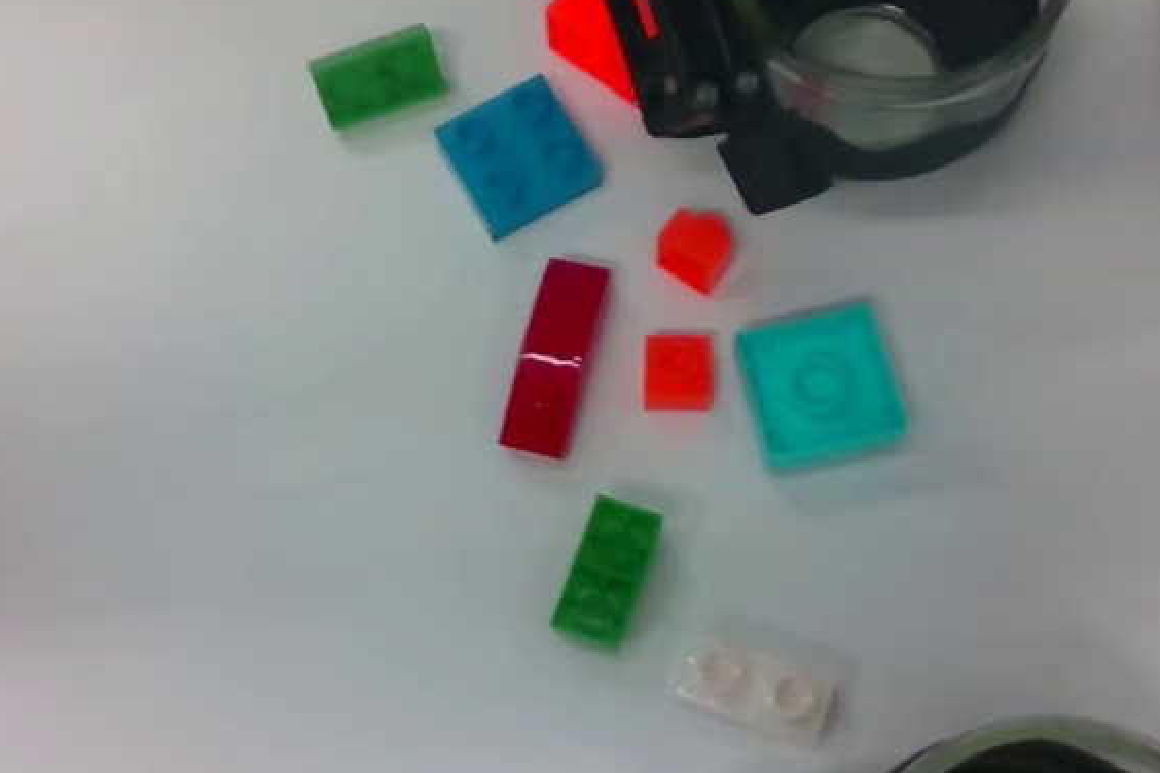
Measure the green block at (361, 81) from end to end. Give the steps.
Actual size ~ 3.2 cm
Endpoints: (321, 96), (437, 56)
Size in pixels = sqrt((437 - 321)**2 + (96 - 56)**2) = 123 px
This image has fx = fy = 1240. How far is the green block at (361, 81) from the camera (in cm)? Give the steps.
Distance from the camera = focal length * actual size / size in pixels = 1240 * 3.2 / 123 = 32.3 cm
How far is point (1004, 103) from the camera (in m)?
0.281
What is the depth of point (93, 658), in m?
0.290
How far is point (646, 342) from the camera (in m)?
0.297
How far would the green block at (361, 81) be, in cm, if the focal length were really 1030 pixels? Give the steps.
Distance from the camera = focal length * actual size / size in pixels = 1030 * 3.2 / 123 = 26.8 cm
